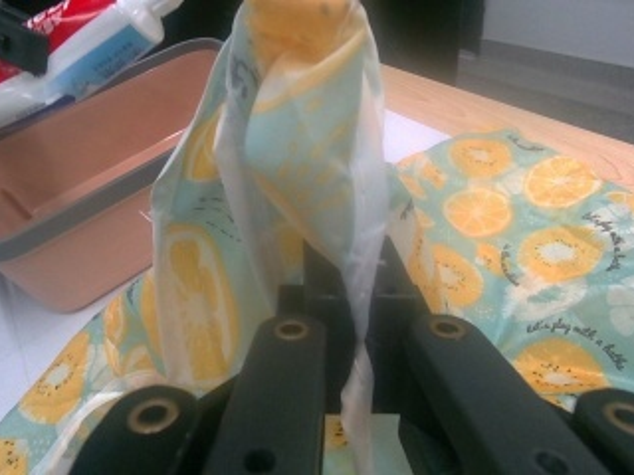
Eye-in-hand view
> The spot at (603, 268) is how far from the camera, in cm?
~24.3 cm
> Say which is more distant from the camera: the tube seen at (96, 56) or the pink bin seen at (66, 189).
the pink bin
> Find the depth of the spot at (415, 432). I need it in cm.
~7.1 cm
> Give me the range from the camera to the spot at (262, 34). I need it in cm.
~8.8 cm
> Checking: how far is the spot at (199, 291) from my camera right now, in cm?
~14.8 cm
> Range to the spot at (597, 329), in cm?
~22.2 cm
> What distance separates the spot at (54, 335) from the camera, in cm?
~31.7 cm
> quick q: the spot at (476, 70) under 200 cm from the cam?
yes
